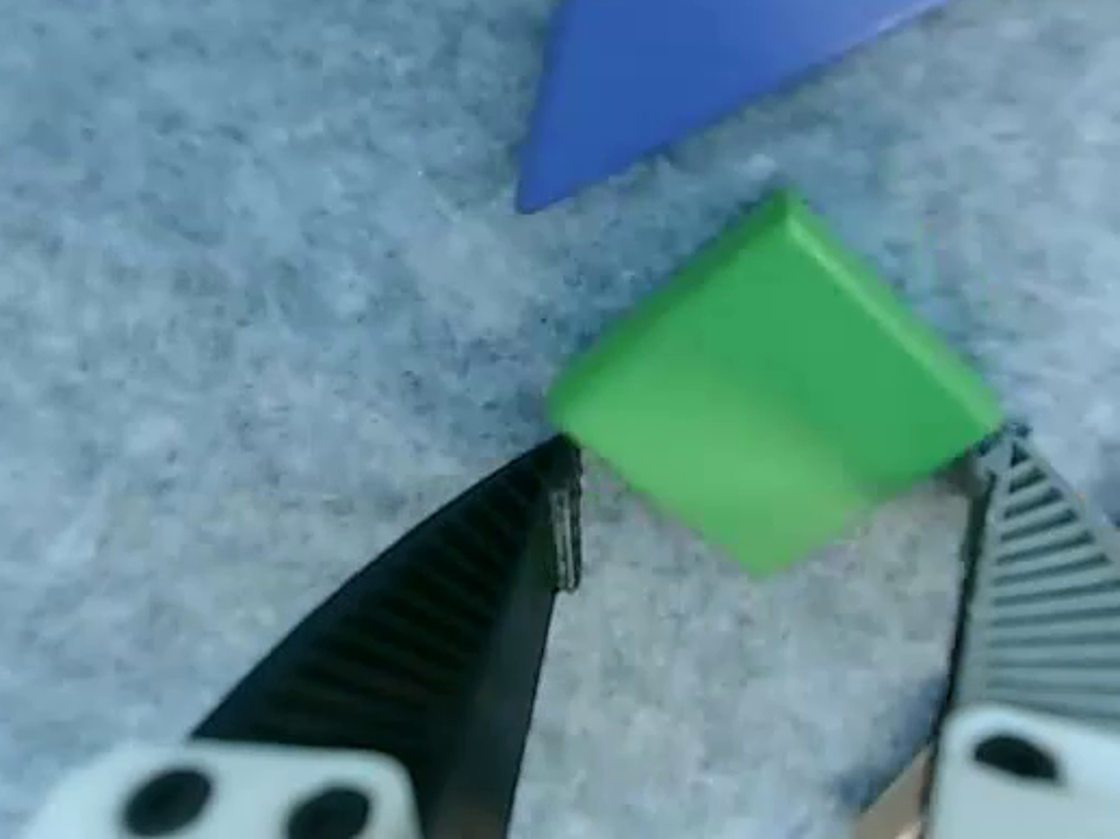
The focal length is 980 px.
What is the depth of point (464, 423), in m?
0.118
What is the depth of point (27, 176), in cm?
10.3
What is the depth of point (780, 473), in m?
0.106
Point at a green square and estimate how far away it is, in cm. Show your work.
Pixel: (772, 395)
Edge pixels: (669, 510), (890, 289)
Size in the image = √((890 − 669)² + (510 − 289)²) = 313 px
Real size ≈ 3.5 cm
Distance from the camera = focal length × real size / size in the image = 980 × 3.5 / 313 = 11.0 cm
